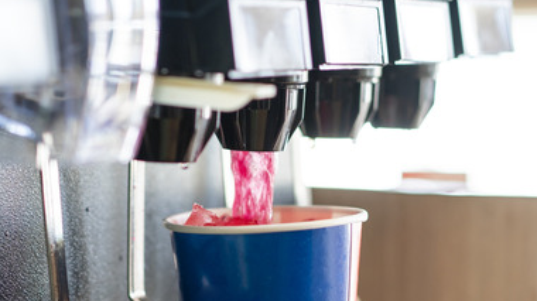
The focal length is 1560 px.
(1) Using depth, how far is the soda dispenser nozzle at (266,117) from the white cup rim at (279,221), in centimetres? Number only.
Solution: 10.8
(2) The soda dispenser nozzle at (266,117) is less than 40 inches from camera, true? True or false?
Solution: true
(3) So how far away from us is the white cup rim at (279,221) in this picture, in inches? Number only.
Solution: 30.4
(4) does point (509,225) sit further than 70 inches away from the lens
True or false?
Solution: false
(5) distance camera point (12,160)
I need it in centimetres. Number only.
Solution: 70.0
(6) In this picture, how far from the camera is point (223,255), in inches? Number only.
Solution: 26.5
